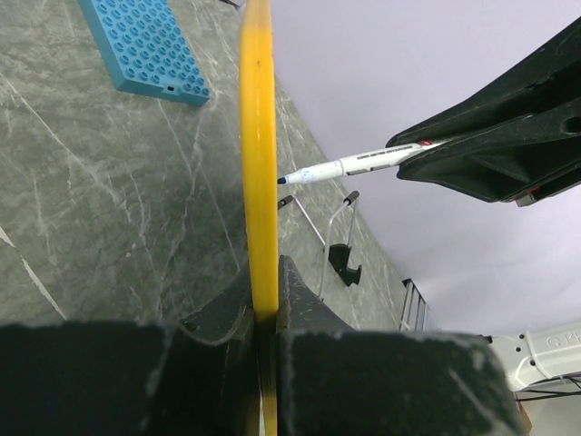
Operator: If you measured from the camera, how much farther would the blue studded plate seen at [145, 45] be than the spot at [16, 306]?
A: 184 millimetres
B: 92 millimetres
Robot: A
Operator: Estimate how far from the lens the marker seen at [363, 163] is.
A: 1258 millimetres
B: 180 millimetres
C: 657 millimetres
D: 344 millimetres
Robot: B
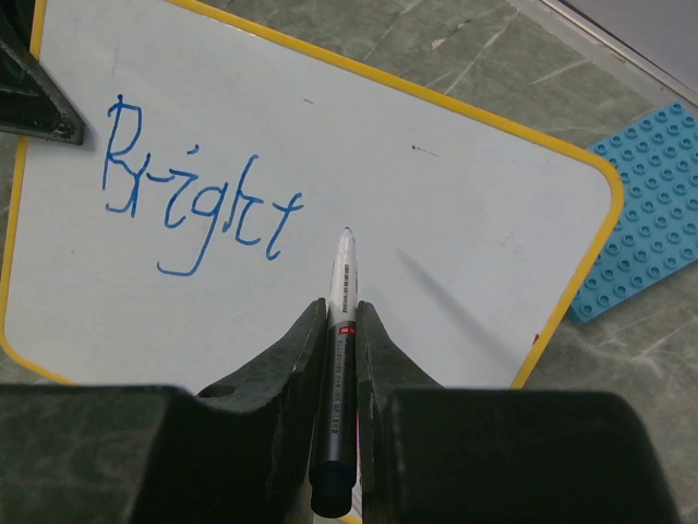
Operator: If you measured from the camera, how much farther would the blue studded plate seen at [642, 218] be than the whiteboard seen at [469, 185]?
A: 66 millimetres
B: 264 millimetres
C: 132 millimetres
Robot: C
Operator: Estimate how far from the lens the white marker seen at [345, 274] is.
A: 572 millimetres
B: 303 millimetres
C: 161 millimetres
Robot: C
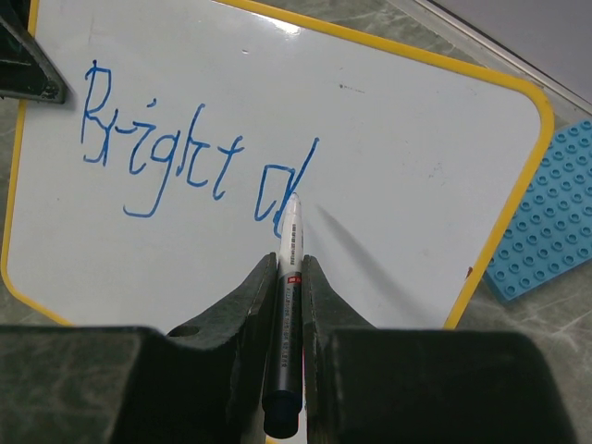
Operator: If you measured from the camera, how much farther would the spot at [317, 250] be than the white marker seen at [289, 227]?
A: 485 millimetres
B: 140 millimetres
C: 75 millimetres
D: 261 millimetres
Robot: C
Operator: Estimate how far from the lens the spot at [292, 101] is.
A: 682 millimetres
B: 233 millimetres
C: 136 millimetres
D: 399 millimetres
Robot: B
